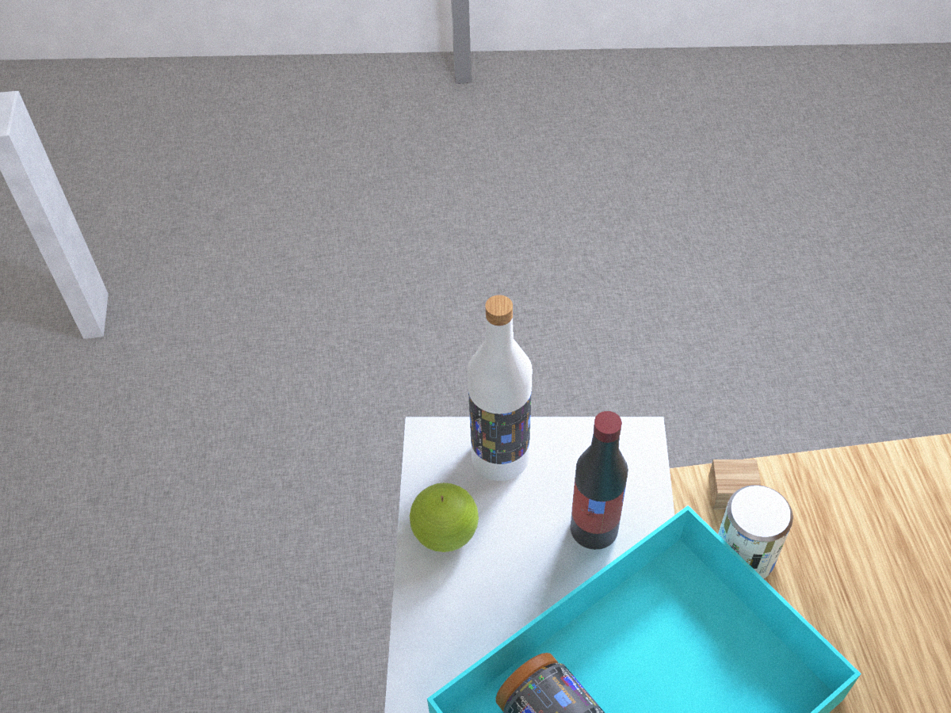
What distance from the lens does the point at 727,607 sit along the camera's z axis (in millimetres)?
1252

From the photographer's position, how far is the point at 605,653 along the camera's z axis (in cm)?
122.0

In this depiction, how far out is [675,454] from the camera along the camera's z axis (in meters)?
2.42

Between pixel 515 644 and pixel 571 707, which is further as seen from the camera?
pixel 515 644

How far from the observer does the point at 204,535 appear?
2316 mm

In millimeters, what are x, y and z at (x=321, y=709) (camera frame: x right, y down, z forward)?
(-301, 689, 2072)

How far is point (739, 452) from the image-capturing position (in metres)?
2.42

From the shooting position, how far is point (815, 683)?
3.913 feet

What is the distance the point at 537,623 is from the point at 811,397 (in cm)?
153.0

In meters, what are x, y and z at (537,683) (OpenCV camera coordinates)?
(0.065, 0.342, 1.112)

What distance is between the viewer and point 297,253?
283.9 cm

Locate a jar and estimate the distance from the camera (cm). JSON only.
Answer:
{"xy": [544, 689], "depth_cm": 110.8}

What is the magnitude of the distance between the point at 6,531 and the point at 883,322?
2.12 metres

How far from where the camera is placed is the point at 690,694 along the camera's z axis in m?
1.19

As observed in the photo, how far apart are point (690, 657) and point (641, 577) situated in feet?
0.36

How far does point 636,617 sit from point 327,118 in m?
2.28

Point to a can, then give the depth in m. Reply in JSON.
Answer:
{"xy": [757, 526], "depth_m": 1.197}

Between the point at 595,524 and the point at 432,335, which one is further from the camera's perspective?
the point at 432,335

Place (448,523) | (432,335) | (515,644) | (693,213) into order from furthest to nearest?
1. (693,213)
2. (432,335)
3. (448,523)
4. (515,644)
